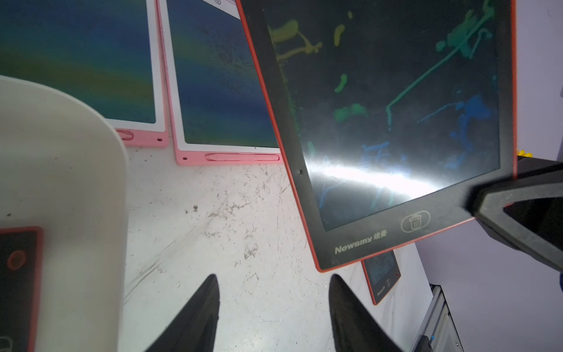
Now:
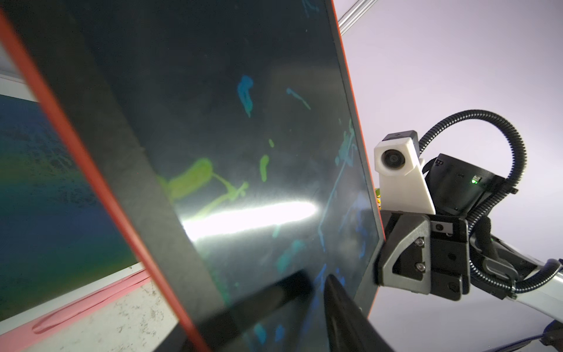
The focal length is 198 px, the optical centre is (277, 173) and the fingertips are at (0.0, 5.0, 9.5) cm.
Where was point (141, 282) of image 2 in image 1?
[259, 161]
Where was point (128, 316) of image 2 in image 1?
[249, 179]
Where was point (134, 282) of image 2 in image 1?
[256, 158]
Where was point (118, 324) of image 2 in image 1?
[244, 180]
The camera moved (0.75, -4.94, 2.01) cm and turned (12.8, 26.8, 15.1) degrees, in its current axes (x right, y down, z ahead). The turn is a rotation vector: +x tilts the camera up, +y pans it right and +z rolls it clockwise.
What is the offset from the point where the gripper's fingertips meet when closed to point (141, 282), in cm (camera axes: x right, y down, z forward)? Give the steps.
Match in image 1: (259, 161)
Lens distortion: small, but non-square pixels can throw off triangulation
Depth: about 23.3 cm
Right of the camera: about -16.1 cm
Down from the camera: about 12.1 cm
Offset = (right, down, depth) - fingertips = (-16.1, 12.1, 23.3) - (0.0, 5.0, 9.5) = (-16.1, 7.1, 13.8) cm
Would closing now pinch that exact spot? no
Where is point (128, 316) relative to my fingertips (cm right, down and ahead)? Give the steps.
Match in image 1: (249, 179)
Lens distortion: small, but non-square pixels can throw off triangulation
Depth: about 20.9 cm
Right of the camera: about -15.8 cm
Down from the camera: about 14.2 cm
Offset = (right, down, depth) - fingertips = (-15.8, 14.2, 20.9) - (0.0, 5.0, 9.5) = (-15.8, 9.2, 11.4) cm
Would closing now pinch that exact spot? no
